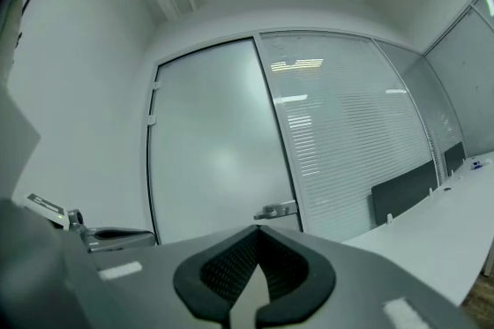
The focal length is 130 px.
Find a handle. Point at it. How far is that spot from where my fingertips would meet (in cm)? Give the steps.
Where the fingertips would meet: pixel (250, 224), depth ≈ 10.7 cm
Handle: pixel (279, 210), depth ≈ 64.0 cm
Forward = object depth - fingertip depth = 64.0 - 10.7 = 53.3 cm
Right of the fingertips ≈ 10.8 cm
Down from the fingertips ≈ 19.1 cm
Distance = √(forward² + right² + down²) = √(53.3² + 10.8² + 19.1²) = 57.6 cm
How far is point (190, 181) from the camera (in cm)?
69.4
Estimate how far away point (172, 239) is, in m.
0.638
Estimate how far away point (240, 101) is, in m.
0.765
